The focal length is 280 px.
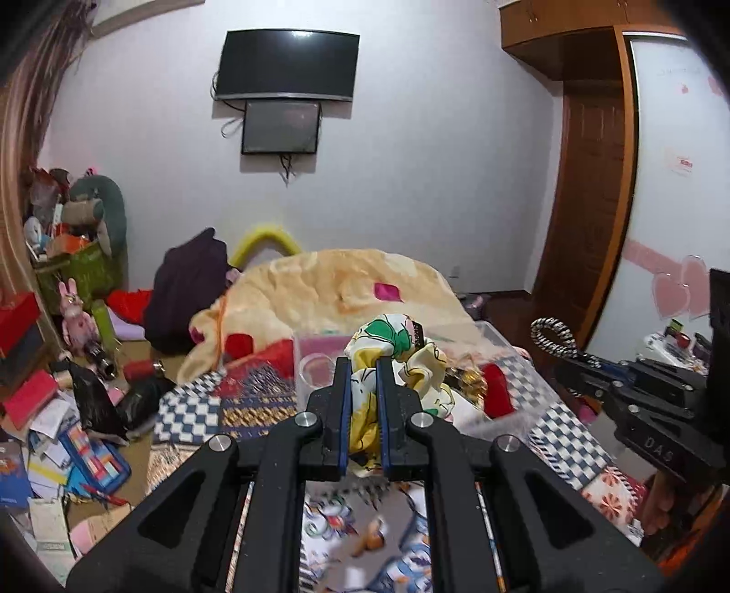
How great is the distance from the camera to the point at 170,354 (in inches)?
27.23

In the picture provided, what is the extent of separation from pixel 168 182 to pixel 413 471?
1675mm

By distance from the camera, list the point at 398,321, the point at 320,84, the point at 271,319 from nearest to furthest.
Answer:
the point at 398,321 → the point at 271,319 → the point at 320,84

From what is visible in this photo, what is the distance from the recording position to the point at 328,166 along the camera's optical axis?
1.405 m

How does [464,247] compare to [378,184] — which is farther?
[464,247]

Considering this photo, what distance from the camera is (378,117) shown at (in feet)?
4.418

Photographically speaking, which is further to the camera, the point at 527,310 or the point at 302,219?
the point at 527,310

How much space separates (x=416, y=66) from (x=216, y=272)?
1565 mm

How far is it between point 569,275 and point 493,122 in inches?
50.21

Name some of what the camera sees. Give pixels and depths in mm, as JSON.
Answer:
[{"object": "wooden door", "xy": [589, 205], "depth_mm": 1499}, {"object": "TV", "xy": [288, 64], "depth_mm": 1023}, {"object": "floral scrunchie", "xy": [396, 351], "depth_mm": 130}, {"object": "orange blanket", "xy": [342, 283], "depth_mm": 813}]

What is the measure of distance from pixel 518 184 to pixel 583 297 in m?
0.983

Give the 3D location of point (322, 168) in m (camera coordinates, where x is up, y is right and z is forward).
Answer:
(0.686, -0.234, 1.401)

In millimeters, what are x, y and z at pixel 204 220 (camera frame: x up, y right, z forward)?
(408, -884, 1324)

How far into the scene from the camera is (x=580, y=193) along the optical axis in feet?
5.145

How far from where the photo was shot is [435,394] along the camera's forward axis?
0.428 feet

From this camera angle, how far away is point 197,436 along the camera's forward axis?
23.6 cm

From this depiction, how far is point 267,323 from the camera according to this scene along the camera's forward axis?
2.169 feet

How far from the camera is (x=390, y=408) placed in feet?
0.280
